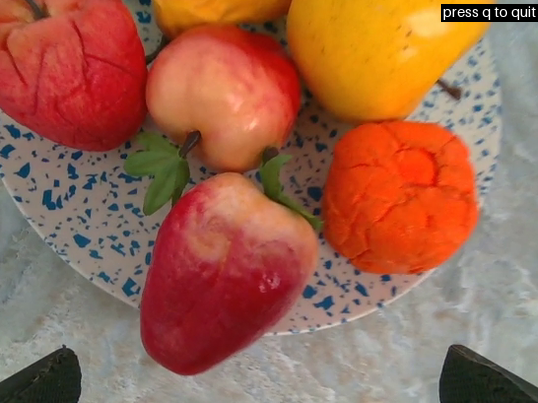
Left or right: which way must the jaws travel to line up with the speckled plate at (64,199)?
left
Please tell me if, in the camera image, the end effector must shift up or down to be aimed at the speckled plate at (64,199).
up
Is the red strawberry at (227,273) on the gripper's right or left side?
left
